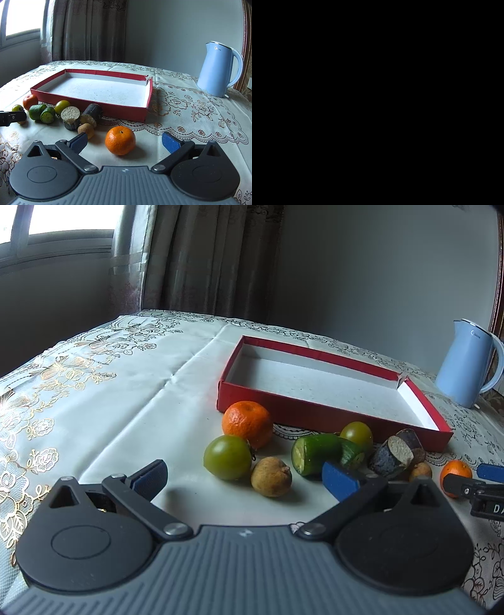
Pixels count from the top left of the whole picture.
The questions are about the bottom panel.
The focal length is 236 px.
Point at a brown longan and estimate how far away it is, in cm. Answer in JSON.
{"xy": [272, 480], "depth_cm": 14.9}
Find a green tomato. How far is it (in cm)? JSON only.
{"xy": [228, 456], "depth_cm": 15.7}
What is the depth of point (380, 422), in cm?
22.0
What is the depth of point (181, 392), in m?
0.263
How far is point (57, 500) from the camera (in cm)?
6.7
